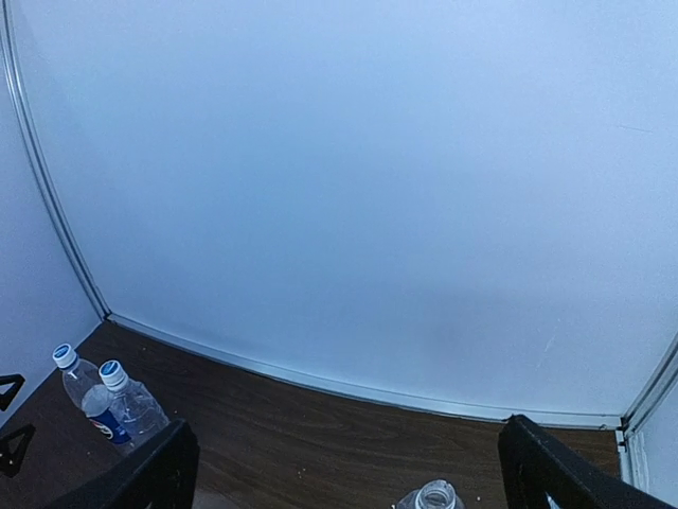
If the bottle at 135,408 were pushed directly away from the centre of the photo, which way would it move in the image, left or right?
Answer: left
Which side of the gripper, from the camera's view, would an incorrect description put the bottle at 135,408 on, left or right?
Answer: right
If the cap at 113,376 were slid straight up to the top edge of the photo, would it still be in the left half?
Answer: yes
